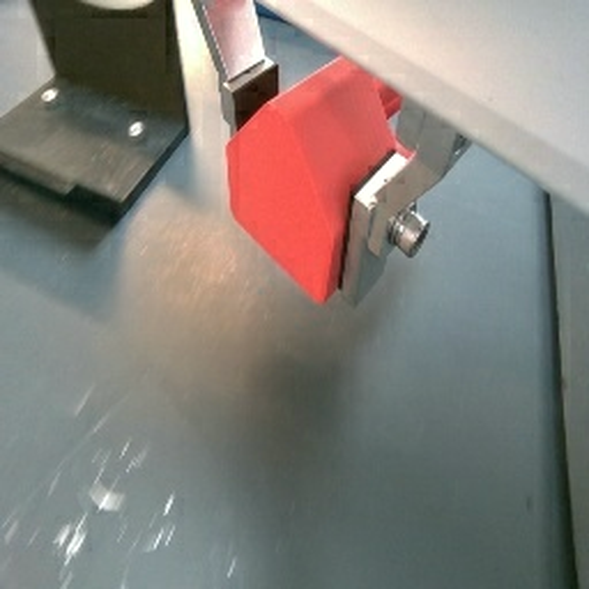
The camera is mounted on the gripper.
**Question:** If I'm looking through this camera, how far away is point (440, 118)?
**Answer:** 7.0 cm.

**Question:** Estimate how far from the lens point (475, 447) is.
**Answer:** 16.1 cm.

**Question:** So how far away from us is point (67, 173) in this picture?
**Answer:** 22.6 cm.

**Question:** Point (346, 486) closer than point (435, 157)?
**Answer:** No.

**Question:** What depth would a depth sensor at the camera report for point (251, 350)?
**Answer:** 18.0 cm.

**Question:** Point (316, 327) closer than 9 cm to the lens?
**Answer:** No.

